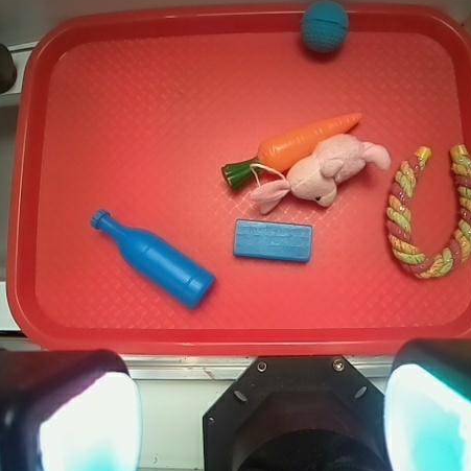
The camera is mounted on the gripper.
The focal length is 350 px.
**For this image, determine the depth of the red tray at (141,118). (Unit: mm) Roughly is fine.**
332 mm

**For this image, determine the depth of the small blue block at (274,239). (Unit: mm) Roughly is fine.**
308 mm

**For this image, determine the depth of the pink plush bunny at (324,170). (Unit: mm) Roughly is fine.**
291 mm

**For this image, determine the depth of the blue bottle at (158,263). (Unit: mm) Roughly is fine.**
297 mm

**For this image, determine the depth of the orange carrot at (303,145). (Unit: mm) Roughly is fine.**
304 mm

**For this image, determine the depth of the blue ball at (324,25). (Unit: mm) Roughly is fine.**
307 mm

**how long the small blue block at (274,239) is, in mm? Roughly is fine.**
70 mm

